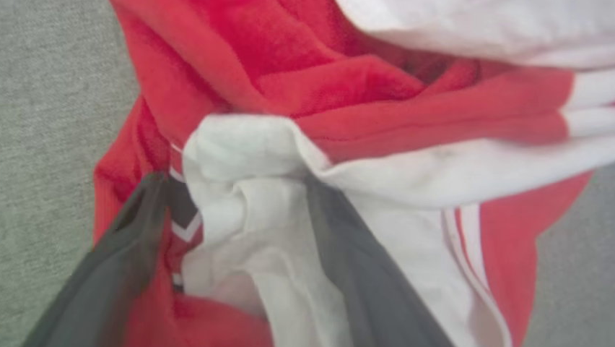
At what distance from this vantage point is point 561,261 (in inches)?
6.71

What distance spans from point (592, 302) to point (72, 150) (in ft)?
0.75

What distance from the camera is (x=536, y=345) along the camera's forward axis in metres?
0.17

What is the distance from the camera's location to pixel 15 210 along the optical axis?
0.322 ft

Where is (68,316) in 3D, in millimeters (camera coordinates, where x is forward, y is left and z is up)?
(57, 42, -26)

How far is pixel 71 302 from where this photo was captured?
0.06m

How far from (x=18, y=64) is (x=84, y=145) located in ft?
0.12

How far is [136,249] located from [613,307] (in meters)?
0.22

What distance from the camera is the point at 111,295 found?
0.06m

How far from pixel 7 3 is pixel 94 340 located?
4.85 inches

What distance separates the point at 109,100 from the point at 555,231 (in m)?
0.19

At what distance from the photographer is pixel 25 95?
0.10 metres

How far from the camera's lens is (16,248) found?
97mm

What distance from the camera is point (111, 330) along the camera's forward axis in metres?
0.06

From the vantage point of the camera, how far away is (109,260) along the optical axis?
67 mm

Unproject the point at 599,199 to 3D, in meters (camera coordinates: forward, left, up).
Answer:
(0.181, -0.136, -0.012)

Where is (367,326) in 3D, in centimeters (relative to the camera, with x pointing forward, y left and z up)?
(6.8, -1.1, -2.8)

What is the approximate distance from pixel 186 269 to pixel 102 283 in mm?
35
